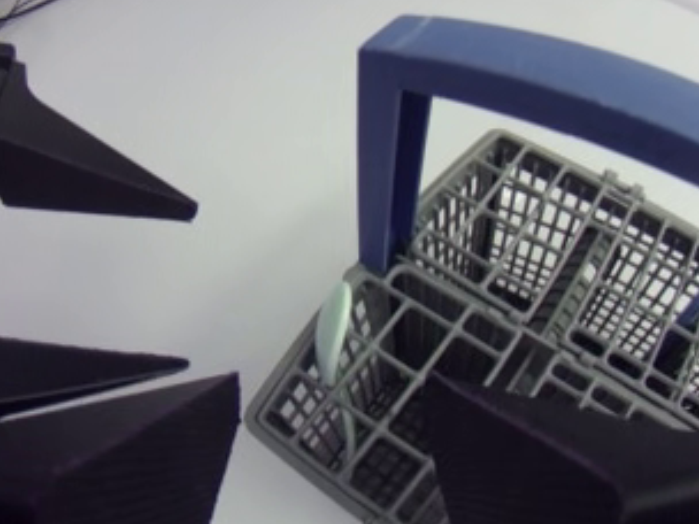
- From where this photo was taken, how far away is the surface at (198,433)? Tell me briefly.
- It's 9.0 cm away.
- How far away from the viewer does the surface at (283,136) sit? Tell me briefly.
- It's about 38.4 cm away.
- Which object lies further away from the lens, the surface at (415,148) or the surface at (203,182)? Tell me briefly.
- The surface at (203,182).
